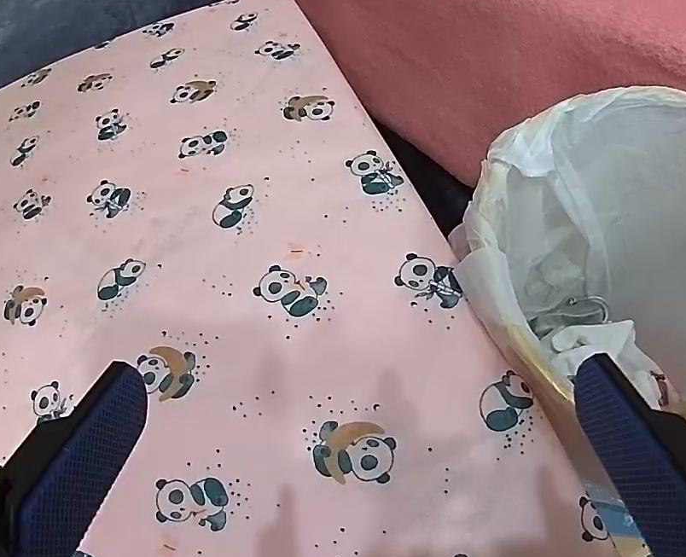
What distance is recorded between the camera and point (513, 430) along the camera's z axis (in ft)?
0.685

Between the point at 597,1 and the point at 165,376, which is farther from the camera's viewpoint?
the point at 597,1

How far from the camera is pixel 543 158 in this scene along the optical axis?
0.269 metres

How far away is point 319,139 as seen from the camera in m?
0.322

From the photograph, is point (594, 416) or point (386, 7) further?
point (386, 7)

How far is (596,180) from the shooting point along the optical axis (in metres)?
0.338

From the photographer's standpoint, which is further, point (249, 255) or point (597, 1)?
point (597, 1)

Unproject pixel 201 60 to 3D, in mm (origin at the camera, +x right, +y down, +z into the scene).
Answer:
(-119, -178, 397)

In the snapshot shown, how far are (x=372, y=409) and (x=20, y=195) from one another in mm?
300

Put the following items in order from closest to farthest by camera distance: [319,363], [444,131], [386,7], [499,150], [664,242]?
[319,363]
[499,150]
[664,242]
[386,7]
[444,131]

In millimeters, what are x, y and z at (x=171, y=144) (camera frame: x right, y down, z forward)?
(-119, -90, 342)

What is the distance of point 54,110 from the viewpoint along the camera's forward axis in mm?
391

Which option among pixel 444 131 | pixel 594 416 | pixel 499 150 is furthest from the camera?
pixel 444 131

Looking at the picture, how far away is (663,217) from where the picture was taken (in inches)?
13.88

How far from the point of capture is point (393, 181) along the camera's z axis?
0.296 metres

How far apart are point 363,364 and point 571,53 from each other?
0.933 feet

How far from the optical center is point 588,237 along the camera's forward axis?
14.68 inches

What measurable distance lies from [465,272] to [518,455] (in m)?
0.089

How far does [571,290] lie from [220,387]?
33.9 centimetres

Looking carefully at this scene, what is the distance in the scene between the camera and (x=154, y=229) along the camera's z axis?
0.983 feet

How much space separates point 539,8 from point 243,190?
0.855 ft

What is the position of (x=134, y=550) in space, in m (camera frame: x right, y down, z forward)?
(-0.093, 0.124, 0.200)

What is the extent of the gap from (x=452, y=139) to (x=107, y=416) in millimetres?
467
